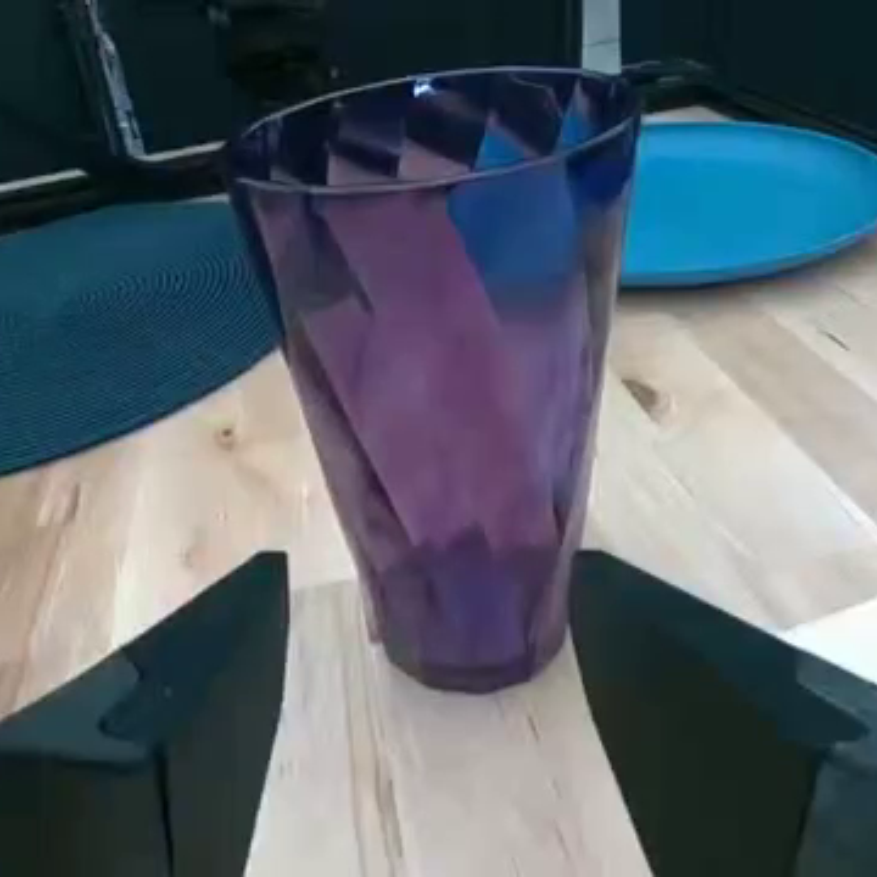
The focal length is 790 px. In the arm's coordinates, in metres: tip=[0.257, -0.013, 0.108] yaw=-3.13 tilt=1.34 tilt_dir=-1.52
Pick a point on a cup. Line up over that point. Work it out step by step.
Cup: pixel (432, 186)
Going straight down, the gripper lands: below the image
Error right in the image ≈ 0.010 m
Error up in the image ≈ 0.054 m
Image right, in the arm's axes = (cos(yaw), sin(yaw)) = (cos(-3.13), sin(-3.13)) = (-1.000, -0.012)
Image up, in the arm's axes = (-sin(yaw), cos(yaw)) = (0.012, -1.000)
Move = error right × image right + error up × image up = 0.010 × (-1.000, -0.012) + 0.054 × (0.012, -1.000) = (-0.009, -0.054) m
Goal = tip + move = (0.257, -0.013) + (-0.009, -0.054) = (0.248, -0.067) m
Length of the move = √((-0.009)² + (-0.054)²) = 0.055 m
Lined up already (within 0.02 m)? 0.055 ≥ 0.02, so no
